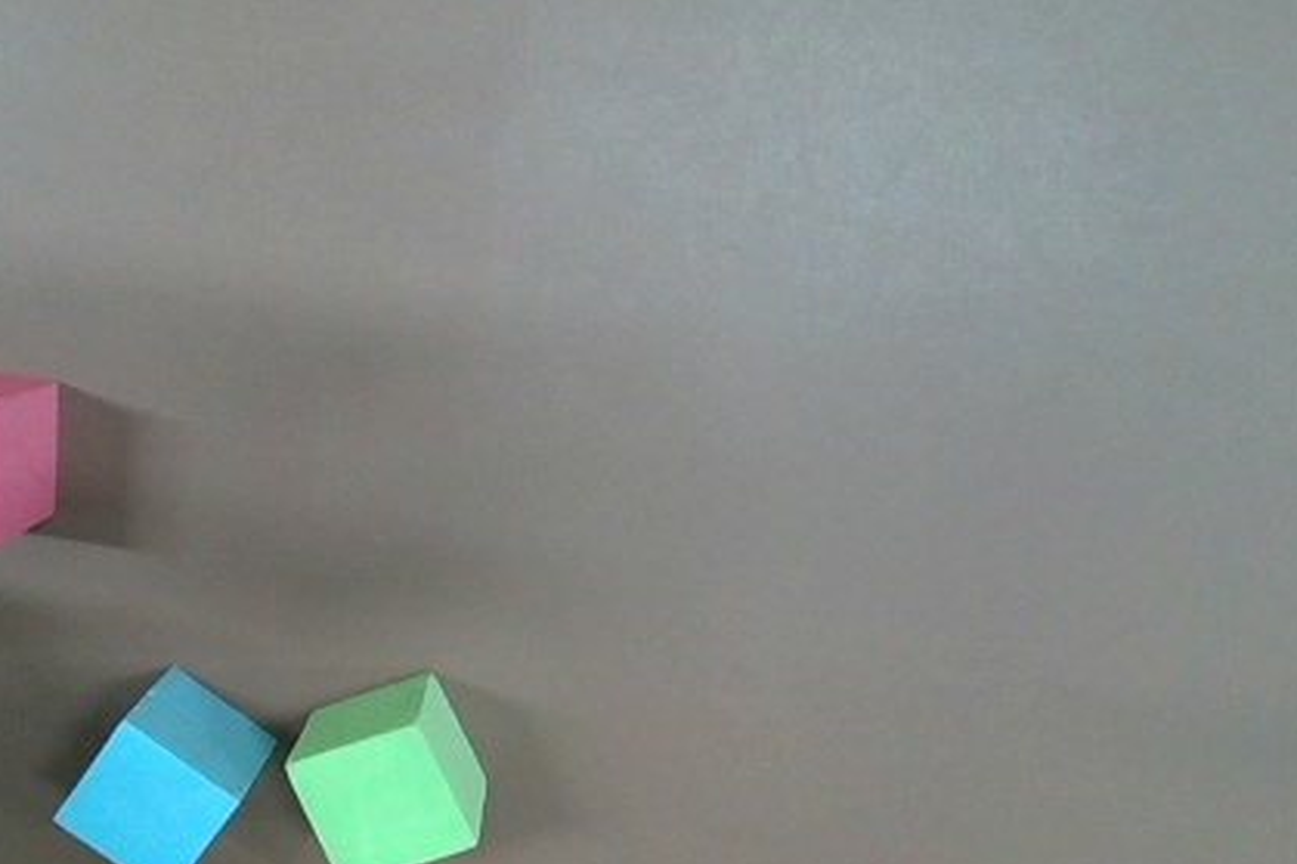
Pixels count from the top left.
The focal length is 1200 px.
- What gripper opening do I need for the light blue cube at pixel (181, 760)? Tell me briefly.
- Probably around 58 millimetres.
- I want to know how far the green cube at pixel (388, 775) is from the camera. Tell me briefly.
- Approximately 479 millimetres.
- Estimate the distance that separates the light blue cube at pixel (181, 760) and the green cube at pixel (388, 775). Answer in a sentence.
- I'd say 85 millimetres.
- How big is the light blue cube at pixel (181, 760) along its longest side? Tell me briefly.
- 81 millimetres, roughly.
